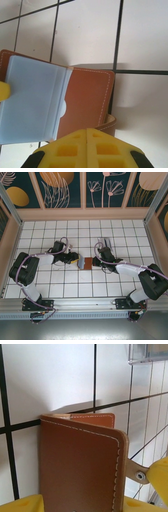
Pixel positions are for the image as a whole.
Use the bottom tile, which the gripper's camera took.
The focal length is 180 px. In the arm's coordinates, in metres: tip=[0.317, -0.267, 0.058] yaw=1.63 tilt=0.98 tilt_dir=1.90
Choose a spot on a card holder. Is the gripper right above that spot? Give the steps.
Card holder: pixel (80, 464)
Going straight down, the gripper lands at: (77, 503)
Gap right in the image: about 0.002 m
Gap up in the image: about 0.021 m
Image right, in the arm's axes = (cos(yaw), sin(yaw)) = (cos(1.63), sin(1.63)) = (-0.059, 0.998)
Image up, in the arm's axes = (-sin(yaw), cos(yaw)) = (-0.998, -0.059)
Move = gap right * image right + gap up * image up = 0.002 * (-0.059, 0.998) + 0.021 * (-0.998, -0.059) = (-0.021, 0.001) m
Goal = tip + move = (0.317, -0.267) + (-0.021, 0.001) = (0.296, -0.266) m
Distance to move = sqrt((-0.021)^2 + 0.001^2) = 0.021 m
Lined up (within 0.02 m)? 0.021 >= 0.02, so no
